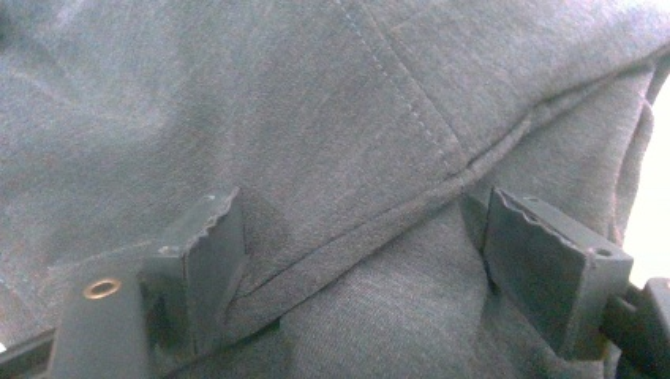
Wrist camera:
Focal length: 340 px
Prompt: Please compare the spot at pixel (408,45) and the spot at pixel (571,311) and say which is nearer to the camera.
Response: the spot at pixel (571,311)

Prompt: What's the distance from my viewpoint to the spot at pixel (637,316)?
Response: about 0.062 metres

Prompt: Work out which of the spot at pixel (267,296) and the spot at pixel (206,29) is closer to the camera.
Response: the spot at pixel (267,296)

